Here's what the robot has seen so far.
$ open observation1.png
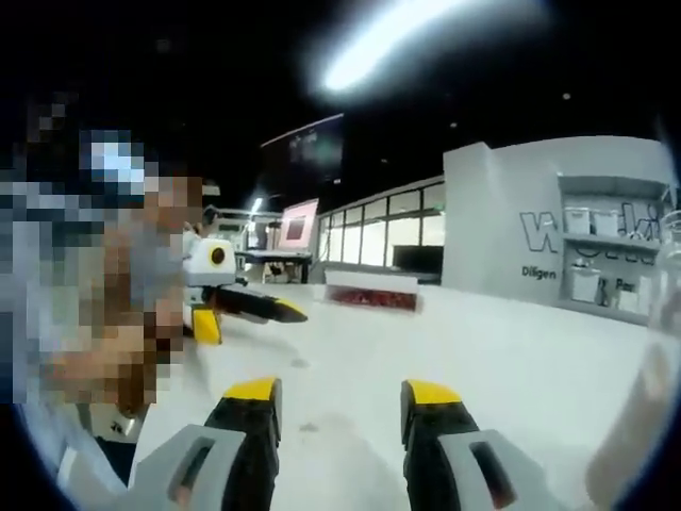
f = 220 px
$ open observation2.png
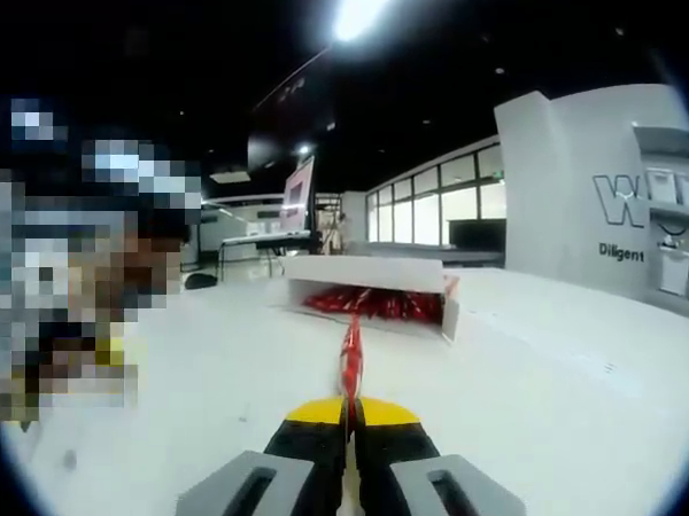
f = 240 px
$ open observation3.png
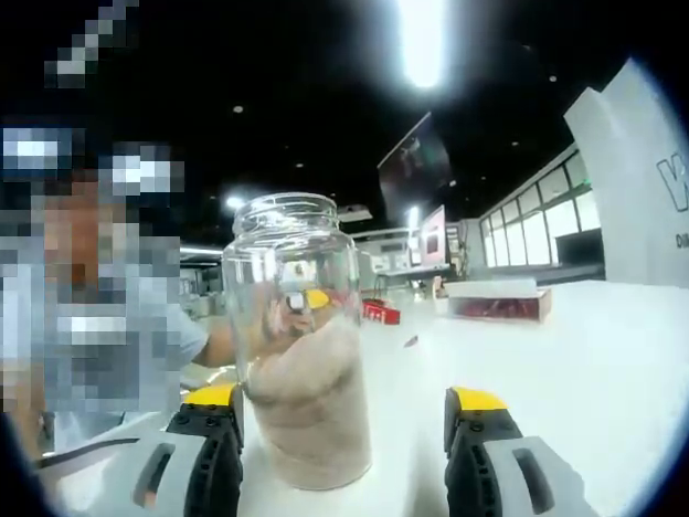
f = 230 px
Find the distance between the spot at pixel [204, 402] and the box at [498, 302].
54cm
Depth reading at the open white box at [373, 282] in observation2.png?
30cm
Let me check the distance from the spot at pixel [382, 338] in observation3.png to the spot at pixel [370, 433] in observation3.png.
29cm
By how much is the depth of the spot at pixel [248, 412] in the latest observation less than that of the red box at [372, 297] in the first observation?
40cm
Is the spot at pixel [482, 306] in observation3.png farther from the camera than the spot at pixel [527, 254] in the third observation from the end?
no
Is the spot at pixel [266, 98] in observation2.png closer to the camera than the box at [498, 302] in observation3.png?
no
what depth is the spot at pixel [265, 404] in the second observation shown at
14cm
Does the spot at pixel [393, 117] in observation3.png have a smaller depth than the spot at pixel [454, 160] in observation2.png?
yes
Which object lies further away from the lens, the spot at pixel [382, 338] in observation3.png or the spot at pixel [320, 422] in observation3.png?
the spot at pixel [382, 338] in observation3.png
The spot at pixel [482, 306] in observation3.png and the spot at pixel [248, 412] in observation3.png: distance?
51cm
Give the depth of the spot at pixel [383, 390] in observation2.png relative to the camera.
16cm
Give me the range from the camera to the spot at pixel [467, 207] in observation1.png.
237cm
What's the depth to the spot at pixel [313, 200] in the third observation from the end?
97cm
